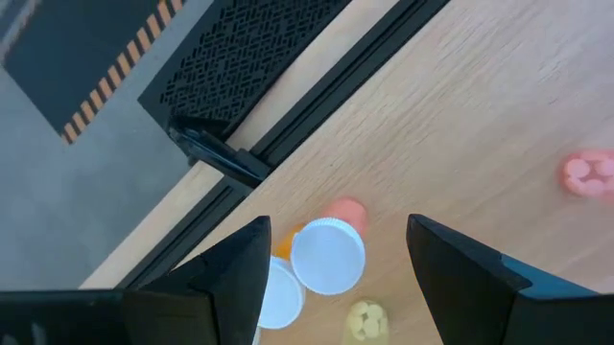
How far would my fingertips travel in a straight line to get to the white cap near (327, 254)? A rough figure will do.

0.01m away.

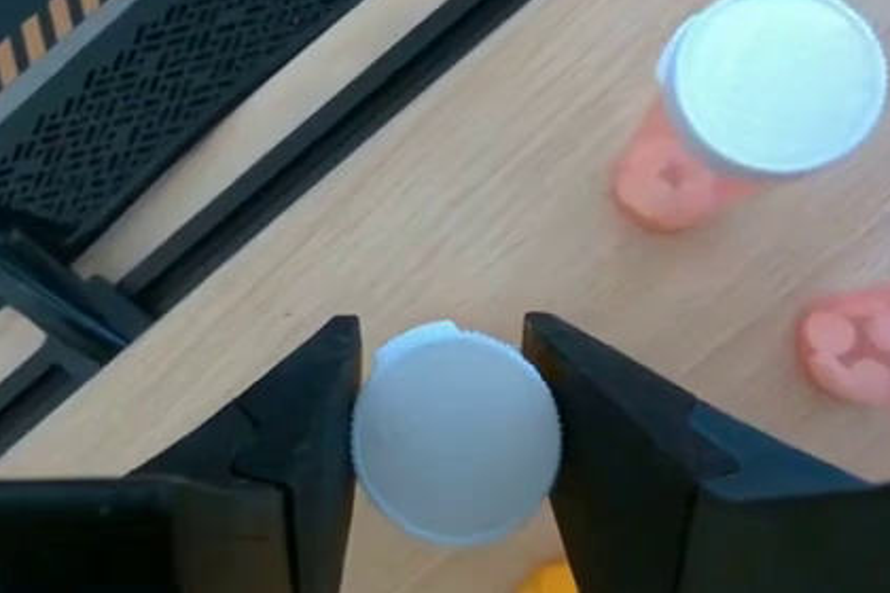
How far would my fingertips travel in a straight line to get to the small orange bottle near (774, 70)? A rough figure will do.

0.06m away.

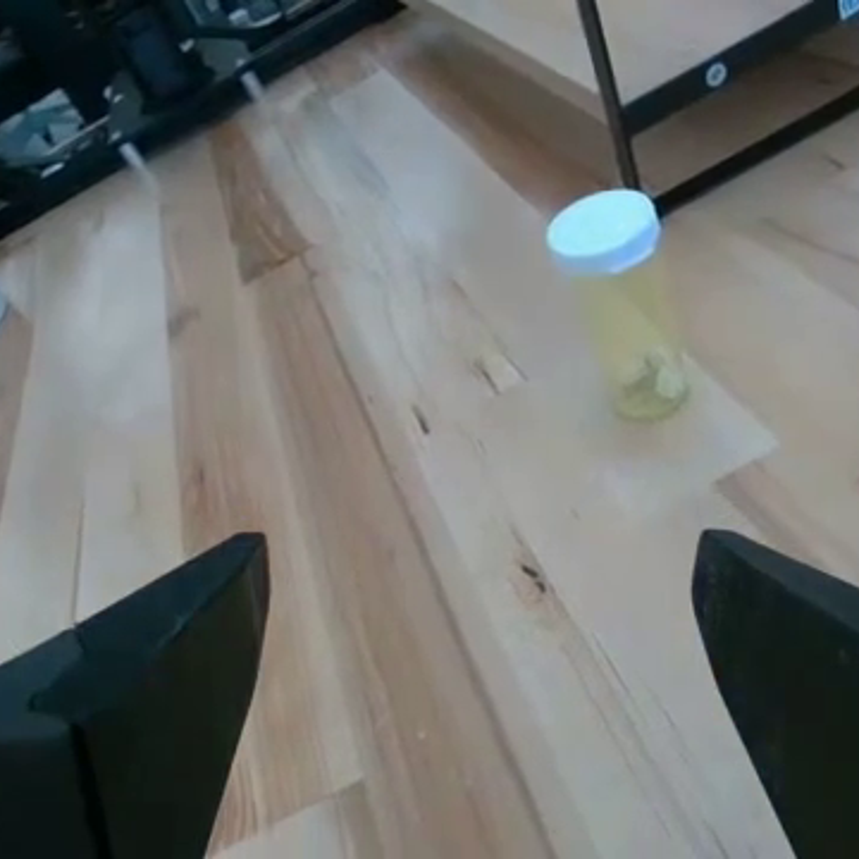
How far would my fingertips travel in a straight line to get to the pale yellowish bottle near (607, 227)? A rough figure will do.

0.11m away.

